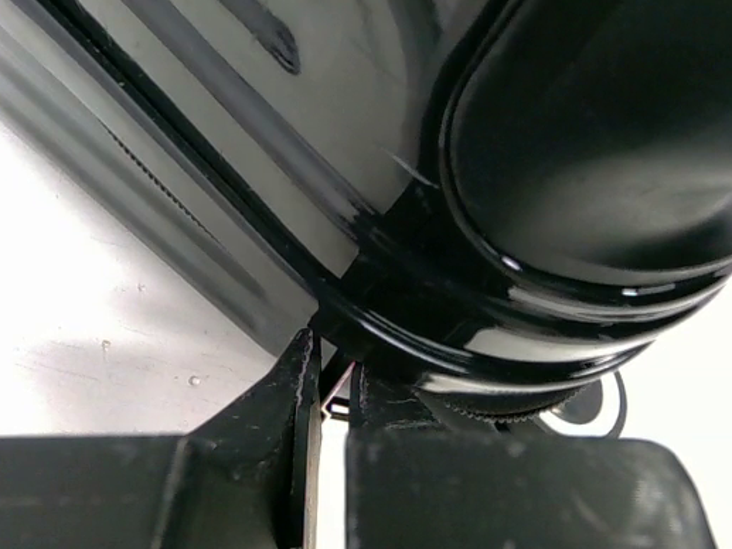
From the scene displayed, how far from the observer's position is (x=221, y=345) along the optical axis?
0.212m

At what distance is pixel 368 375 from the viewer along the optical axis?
0.363 feet

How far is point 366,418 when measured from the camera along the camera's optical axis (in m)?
0.089

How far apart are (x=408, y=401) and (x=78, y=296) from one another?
0.155 m

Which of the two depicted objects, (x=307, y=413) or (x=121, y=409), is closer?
(x=307, y=413)

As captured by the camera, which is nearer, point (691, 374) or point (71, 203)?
point (71, 203)

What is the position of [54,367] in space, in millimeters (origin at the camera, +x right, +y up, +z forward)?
(-108, -32, 190)

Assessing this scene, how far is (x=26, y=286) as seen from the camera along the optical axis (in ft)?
0.650

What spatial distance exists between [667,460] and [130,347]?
0.646ft

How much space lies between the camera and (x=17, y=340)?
0.190m

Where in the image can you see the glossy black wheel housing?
(602, 122)

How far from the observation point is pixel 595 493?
32 millimetres

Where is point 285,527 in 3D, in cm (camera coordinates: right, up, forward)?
(-1.0, -3.2, 6.9)

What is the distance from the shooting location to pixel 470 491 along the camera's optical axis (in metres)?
0.032

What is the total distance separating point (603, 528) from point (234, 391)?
7.39 inches

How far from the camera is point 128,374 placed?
197mm

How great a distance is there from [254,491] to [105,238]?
190 millimetres

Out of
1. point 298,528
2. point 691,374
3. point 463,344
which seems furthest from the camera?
point 691,374
